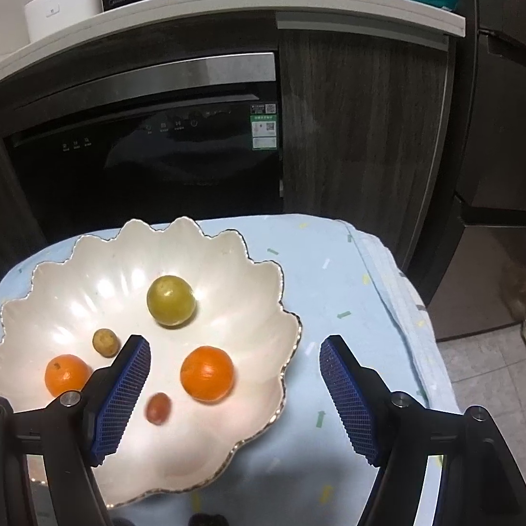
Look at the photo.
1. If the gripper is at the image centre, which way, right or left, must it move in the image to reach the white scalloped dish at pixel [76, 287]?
Left
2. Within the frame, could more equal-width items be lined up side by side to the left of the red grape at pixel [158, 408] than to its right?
No
